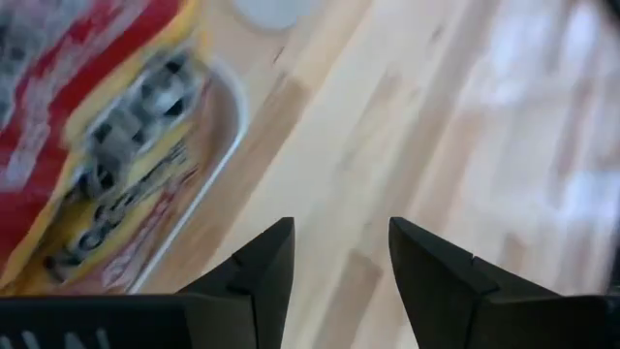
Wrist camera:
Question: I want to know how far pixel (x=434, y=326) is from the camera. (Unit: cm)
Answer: I'd estimate 7.5 centimeters.

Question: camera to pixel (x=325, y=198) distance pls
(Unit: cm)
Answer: Roughly 24.3 centimeters from the viewpoint.

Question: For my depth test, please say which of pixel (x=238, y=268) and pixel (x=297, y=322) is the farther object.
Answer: Pixel (x=297, y=322) is the more distant one.

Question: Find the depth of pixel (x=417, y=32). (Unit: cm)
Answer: I'd estimate 30.6 centimeters.

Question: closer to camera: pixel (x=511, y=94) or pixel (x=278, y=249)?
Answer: Pixel (x=278, y=249) is nearer.

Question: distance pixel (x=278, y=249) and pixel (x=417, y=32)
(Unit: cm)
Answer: About 29.9 centimeters, straight-line.

